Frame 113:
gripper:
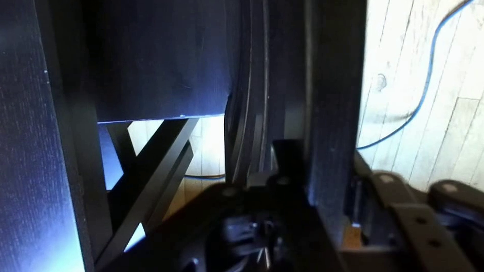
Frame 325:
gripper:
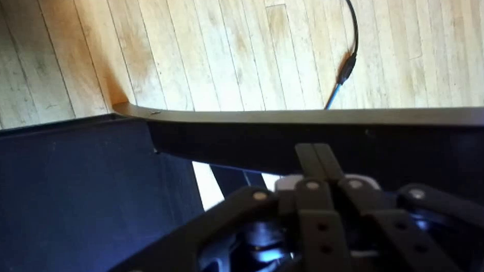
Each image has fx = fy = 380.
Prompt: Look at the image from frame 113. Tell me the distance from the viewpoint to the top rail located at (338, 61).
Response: 112 mm from the camera.

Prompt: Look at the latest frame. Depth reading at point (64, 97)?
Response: It's about 774 mm away.

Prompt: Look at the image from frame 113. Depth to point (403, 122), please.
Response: It's about 1171 mm away.

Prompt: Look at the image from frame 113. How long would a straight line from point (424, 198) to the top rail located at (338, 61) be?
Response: Just about 54 mm.

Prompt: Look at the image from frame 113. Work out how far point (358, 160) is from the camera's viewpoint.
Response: Point (358, 160) sits about 147 mm away.

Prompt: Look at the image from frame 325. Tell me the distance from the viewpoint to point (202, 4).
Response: 873 mm or so.

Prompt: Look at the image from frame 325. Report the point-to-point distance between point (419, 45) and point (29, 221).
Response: 1238 mm

